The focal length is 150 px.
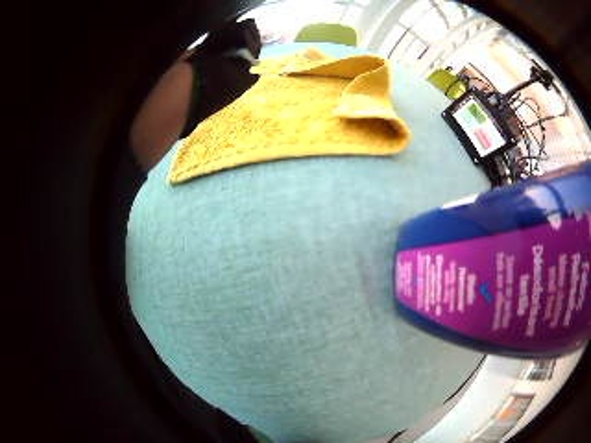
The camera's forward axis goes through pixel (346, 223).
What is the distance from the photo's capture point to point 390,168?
133mm

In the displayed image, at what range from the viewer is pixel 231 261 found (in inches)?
3.23

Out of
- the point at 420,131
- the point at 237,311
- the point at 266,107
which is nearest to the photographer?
the point at 237,311

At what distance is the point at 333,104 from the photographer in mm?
129

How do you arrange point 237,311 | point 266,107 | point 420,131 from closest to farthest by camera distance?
point 237,311 < point 266,107 < point 420,131

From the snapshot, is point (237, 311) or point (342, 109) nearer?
point (237, 311)

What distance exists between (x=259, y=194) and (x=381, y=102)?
0.178 m

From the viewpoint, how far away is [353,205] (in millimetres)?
113

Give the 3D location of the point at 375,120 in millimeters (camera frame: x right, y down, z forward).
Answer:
(31, -109, 135)

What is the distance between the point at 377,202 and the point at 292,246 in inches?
2.86

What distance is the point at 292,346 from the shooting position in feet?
0.257

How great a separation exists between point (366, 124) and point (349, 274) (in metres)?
0.140

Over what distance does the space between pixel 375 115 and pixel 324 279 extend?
0.444ft

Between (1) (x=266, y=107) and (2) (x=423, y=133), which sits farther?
(2) (x=423, y=133)

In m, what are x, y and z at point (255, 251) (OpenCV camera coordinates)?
(-0.060, 0.019, 0.088)

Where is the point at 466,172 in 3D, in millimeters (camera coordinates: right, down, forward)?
(193, -82, 184)

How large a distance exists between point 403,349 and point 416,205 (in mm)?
132

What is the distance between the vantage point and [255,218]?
0.093m

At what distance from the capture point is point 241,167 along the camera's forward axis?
98 mm

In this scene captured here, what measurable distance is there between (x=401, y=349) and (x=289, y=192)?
158 millimetres

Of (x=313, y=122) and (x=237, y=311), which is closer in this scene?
(x=237, y=311)

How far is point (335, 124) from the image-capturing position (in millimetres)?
123

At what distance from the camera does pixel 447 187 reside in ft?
0.503
